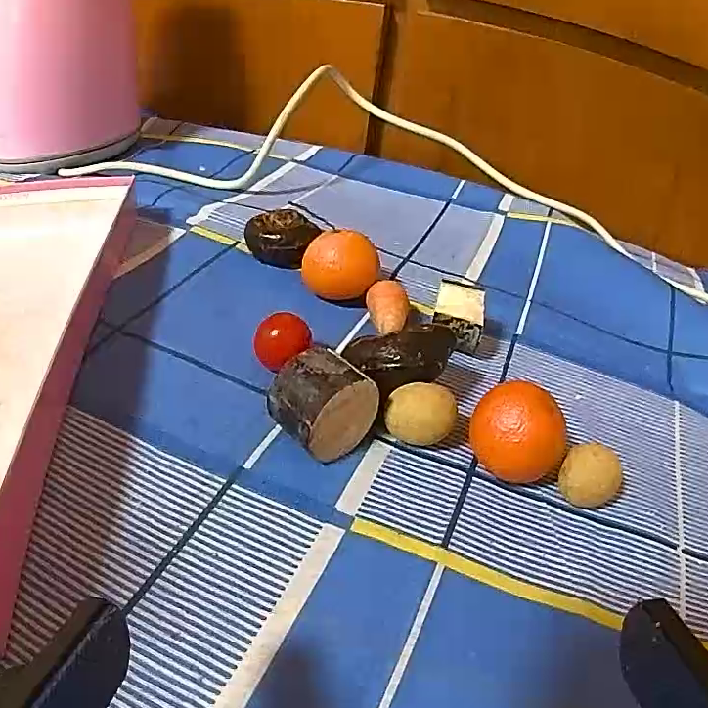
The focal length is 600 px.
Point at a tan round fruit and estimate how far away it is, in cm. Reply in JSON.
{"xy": [590, 475], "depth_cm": 22.3}
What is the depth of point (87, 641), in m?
0.088
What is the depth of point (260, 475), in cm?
21.8
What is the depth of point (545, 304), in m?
0.356
